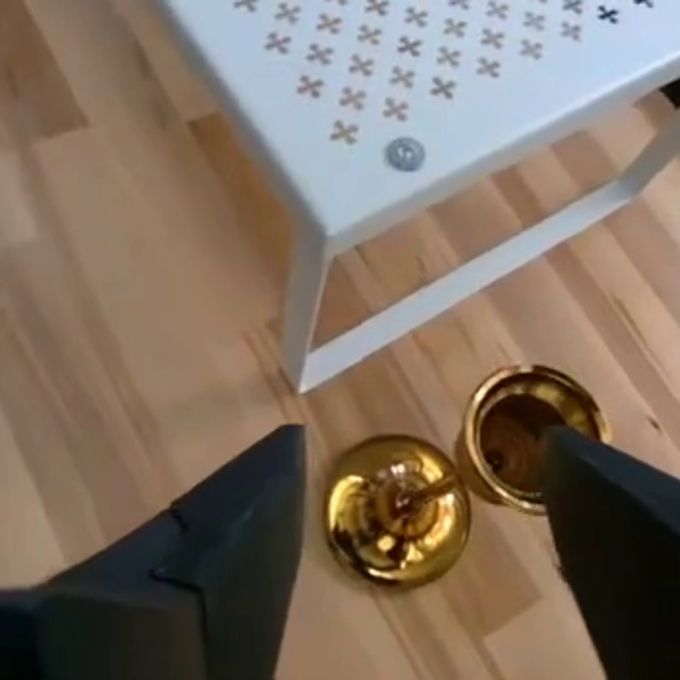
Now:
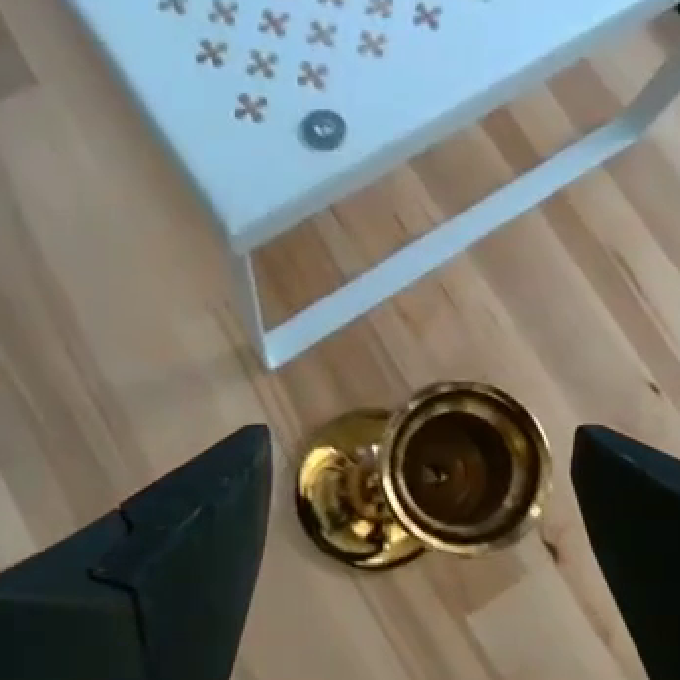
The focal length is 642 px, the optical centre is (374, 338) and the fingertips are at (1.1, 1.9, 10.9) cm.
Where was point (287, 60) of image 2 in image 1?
[374, 96]
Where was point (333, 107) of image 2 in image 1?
[413, 136]
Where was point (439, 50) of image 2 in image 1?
[500, 95]
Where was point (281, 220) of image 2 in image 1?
[372, 227]
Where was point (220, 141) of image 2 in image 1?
[318, 157]
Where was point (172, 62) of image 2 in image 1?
[276, 89]
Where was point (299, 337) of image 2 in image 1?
[330, 362]
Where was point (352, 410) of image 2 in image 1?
[375, 435]
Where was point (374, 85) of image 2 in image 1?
[448, 121]
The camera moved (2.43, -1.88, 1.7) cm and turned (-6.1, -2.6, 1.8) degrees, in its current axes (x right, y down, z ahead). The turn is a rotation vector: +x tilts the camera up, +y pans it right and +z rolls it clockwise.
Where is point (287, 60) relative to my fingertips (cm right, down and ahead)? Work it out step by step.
In image 1: (374, 96)
Lens distortion: small
Corrected for the turn = (374, 96) rotated by (6.1, 2.6, -1.8) degrees = (395, 14)
Disparity in x = 395 - 287 = 108 px
Pixels from centre = 395 - 374 = 21 px
Depth = (focal length * move right - pixels from centre * move ahead) / disparity = (642 * 2.43 - 21 * 1.7) / 108 = (1560.06 - 35.7) / 108 = 1524.36 / 108 = 14.1 cm
Right of the camera = (x - centre x) * depth / focal length = (287 - 374) * 14.1 / 642 = -1.9 cm
Down from the camera = (y - centre y) * depth / focal length = (60 - 338) * 14.1 / 642 = -6.1 cm
From the fingertips = (right, down, depth) - fingertips = (-1.9, -6.1, 14.1) - (1.1, 1.9, 10.9) = (-3.0, -8.0, 3.2) cm
Would closing now pinch that exact spot? no
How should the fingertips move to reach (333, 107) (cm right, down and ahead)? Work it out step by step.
In image 1: (413, 136)
Lens distortion: small
Corrected for the turn = (413, 136) rotated by (6.1, 2.6, -1.8) degrees = (437, 55)
Disparity in x = 437 - 333 = 104 px
Pixels from centre = 437 - 374 = 63 px
Depth = (focal length * move right - pixels from centre * move ahead) / disparity = (642 * 2.43 - 63 * 1.7) / 104 = (1560.06 - 107.1) / 104 = 1452.96 / 104 = 14.0 cm
Right of the camera = (x - centre x) * depth / focal length = (333 - 374) * 14.0 / 642 = -0.9 cm
Down from the camera = (y - centre y) * depth / focal length = (107 - 338) * 14.0 / 642 = -5.0 cm
From the fingertips = (right, down, depth) - fingertips = (-0.9, -5.0, 14.0) - (1.1, 1.9, 10.9) = (-2.0, -6.9, 3.1) cm
Would closing now pinch that exact spot? no
